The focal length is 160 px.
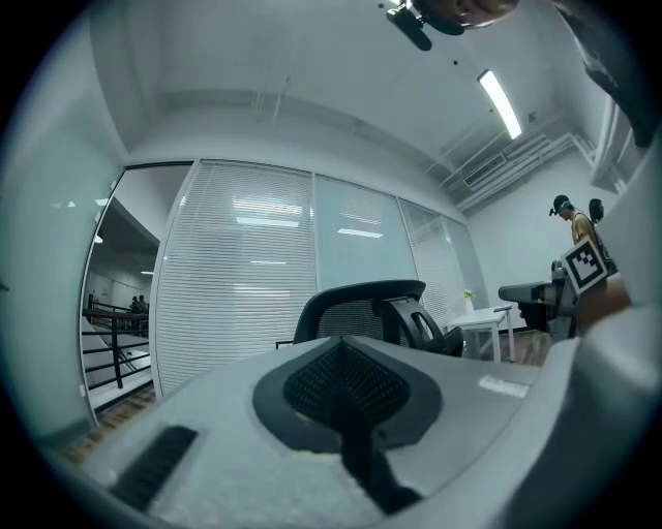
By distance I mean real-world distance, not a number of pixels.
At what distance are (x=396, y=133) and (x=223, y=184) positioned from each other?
2.36 m

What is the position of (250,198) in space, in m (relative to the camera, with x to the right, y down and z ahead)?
(-0.665, -0.505, 1.103)

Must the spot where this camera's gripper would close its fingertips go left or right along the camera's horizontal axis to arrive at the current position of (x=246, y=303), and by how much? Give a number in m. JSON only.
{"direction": "left", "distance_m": 0.564}

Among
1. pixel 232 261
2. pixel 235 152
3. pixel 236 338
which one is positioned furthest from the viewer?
pixel 235 152

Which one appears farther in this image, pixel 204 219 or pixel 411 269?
pixel 411 269

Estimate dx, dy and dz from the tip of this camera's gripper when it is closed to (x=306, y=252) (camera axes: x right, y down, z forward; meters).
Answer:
(-0.216, -0.126, 1.041)

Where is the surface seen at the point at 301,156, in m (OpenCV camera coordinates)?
(-0.342, -1.098, 1.416)

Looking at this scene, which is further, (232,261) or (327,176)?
(327,176)

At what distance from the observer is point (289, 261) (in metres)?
1.08

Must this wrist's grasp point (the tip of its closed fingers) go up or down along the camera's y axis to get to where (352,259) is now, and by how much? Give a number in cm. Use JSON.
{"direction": "up", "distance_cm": 7.4}

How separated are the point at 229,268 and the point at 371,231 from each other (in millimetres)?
1233

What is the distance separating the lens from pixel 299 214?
122.7cm

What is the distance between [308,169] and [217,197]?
85.9cm

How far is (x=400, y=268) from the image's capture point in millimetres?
1469

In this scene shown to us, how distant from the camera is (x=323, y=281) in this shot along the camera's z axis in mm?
1126

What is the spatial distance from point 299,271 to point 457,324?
1716 mm

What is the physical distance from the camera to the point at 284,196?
4.016 feet

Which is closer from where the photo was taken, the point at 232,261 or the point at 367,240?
the point at 232,261

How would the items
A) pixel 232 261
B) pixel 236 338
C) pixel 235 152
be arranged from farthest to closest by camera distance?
pixel 235 152
pixel 232 261
pixel 236 338

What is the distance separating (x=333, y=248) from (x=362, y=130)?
6.764 ft

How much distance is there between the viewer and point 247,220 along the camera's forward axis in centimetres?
104.9

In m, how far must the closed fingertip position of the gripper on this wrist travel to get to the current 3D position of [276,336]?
0.97

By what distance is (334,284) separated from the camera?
3.788ft

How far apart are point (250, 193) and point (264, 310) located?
3.006ft

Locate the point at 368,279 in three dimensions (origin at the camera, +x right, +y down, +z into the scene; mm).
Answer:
(287, 145, 1287)

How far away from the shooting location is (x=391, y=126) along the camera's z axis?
173.2 cm

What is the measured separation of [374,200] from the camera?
163.2 centimetres
